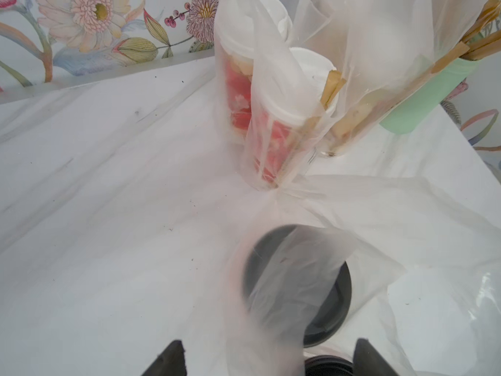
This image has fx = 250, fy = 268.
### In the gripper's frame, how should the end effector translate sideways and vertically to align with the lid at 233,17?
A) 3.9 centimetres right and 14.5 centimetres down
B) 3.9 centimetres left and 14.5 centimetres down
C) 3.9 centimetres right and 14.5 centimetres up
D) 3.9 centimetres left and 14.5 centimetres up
D

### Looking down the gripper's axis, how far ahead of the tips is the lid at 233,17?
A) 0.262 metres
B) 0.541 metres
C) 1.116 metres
A

